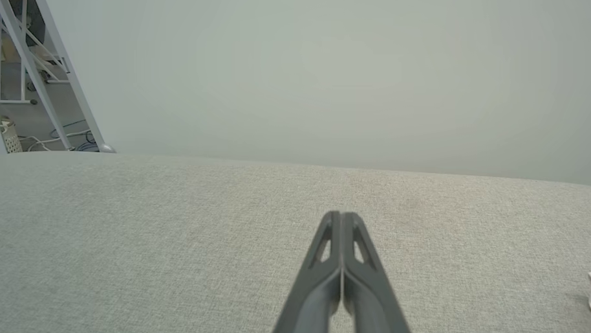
Query: whats closer to the camera point column 132, row 231 or point column 132, row 119
Result: Point column 132, row 231
Query: which is deeper point column 529, row 57 or point column 85, row 318
Result: Point column 529, row 57
Query: Looking at this photo, what's the depth of point column 246, row 298?
Result: 26 centimeters
Query: Could you tell me how far apart point column 246, row 298 and point column 304, row 56 really are?
Result: 48 centimeters
Query: dist point column 529, row 57 to point column 132, row 119?
Result: 84 centimeters
Query: depth of point column 37, row 122
Result: 188 centimeters
Query: Guess how far point column 304, row 56 is from the lens.
Result: 61 centimeters
